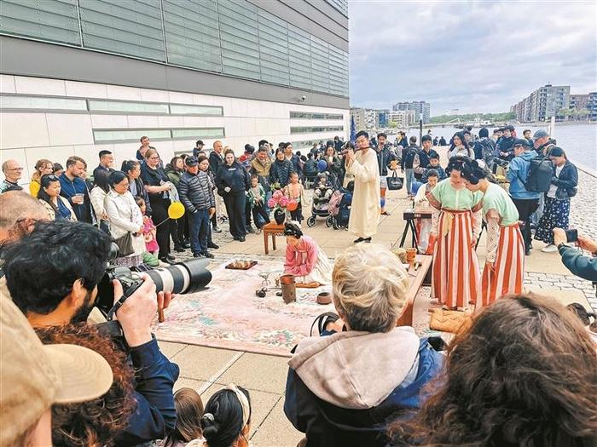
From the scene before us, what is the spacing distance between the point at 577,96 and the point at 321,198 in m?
80.9

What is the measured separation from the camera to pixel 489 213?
3916mm

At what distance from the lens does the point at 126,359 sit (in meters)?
1.25

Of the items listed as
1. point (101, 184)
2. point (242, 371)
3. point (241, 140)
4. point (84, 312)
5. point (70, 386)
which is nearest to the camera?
point (70, 386)

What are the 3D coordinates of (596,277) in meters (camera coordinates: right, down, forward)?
(1.82, 0.33, 2.46)

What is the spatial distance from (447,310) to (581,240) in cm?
193

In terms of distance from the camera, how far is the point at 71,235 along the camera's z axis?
1416 millimetres

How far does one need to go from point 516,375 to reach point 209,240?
23.6 feet

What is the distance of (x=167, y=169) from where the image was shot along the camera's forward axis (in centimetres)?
835

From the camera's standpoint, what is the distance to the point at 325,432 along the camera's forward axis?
138 cm

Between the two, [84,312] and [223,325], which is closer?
[84,312]

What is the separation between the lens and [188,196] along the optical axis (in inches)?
268

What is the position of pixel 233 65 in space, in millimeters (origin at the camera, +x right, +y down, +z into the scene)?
(-2539, -6174, 15680)

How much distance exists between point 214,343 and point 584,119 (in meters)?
82.0

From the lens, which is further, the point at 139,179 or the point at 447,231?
the point at 139,179

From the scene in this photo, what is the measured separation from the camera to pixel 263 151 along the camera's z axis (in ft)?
31.7

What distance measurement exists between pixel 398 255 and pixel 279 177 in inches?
198

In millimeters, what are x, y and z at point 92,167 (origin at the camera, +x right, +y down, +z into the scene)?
(-4585, -1253, 8969)

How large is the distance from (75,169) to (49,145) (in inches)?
113

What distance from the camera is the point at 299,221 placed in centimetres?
902

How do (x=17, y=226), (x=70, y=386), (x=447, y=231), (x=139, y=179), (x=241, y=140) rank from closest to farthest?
(x=70, y=386) → (x=17, y=226) → (x=447, y=231) → (x=139, y=179) → (x=241, y=140)

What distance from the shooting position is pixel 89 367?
770 millimetres

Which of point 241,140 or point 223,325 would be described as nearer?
point 223,325
